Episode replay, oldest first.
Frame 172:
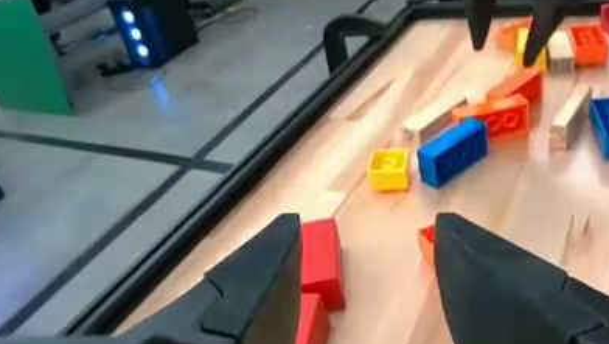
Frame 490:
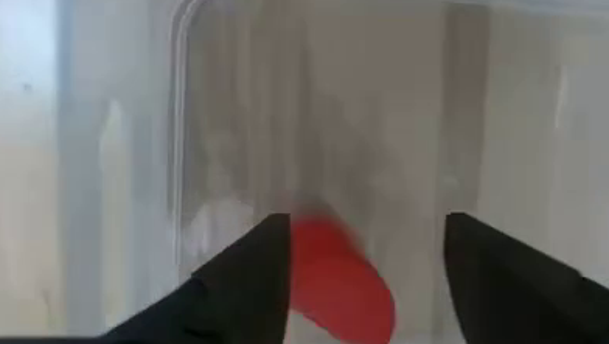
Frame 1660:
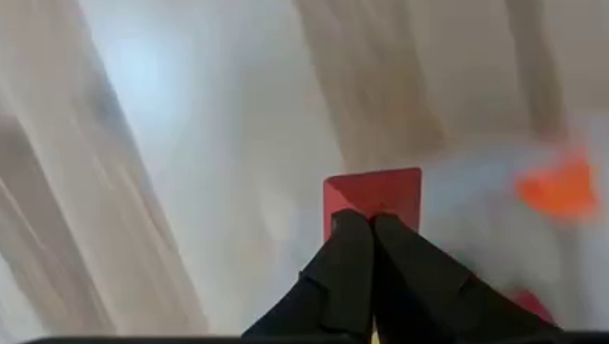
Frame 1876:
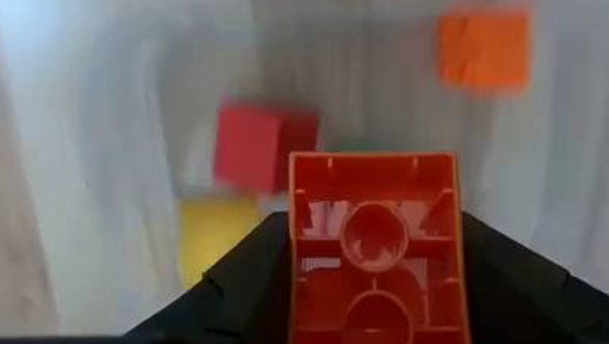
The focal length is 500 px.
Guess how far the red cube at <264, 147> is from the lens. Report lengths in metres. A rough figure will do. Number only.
0.2
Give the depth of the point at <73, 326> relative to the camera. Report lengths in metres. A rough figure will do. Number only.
0.2
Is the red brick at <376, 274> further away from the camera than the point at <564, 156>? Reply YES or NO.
NO
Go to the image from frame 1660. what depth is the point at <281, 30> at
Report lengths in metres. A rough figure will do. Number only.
0.2
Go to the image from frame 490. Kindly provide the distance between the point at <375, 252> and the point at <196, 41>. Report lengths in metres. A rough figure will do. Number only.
0.1
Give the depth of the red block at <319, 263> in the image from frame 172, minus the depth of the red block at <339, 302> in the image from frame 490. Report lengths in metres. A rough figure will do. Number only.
0.2
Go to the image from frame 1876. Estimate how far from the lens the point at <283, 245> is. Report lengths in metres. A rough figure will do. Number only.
0.1
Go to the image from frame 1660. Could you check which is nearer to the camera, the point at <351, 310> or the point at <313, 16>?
point at <351, 310>
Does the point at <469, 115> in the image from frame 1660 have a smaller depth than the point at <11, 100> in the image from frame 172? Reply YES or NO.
YES
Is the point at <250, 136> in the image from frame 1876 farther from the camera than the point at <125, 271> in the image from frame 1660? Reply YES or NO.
NO
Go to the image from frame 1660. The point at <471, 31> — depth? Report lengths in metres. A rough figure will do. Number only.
0.2
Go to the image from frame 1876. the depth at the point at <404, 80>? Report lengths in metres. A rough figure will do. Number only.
0.2
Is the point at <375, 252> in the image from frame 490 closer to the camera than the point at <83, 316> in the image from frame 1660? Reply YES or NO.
YES
